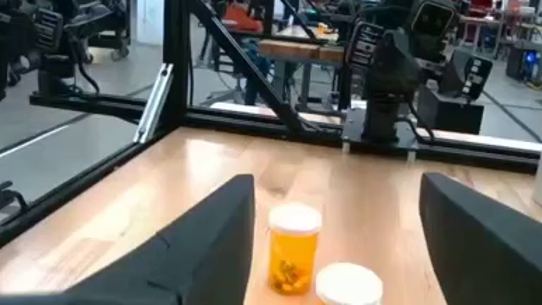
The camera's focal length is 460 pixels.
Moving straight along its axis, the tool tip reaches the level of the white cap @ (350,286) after 5.8 inches.
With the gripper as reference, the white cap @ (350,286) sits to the right.
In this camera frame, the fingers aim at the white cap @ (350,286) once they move down.
